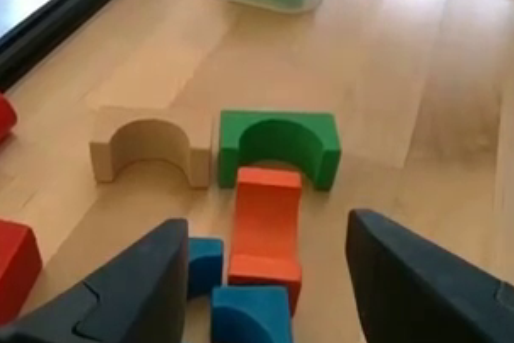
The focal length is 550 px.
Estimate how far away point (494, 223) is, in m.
0.278
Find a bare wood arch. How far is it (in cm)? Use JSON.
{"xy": [151, 150], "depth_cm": 30.1}
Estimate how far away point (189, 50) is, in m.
0.383
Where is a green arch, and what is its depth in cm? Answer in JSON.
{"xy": [277, 150], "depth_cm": 29.8}
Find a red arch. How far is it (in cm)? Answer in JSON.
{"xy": [0, 262], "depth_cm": 22.3}
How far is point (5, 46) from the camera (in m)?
0.351
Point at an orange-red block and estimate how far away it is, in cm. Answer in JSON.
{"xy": [265, 226], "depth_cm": 25.3}
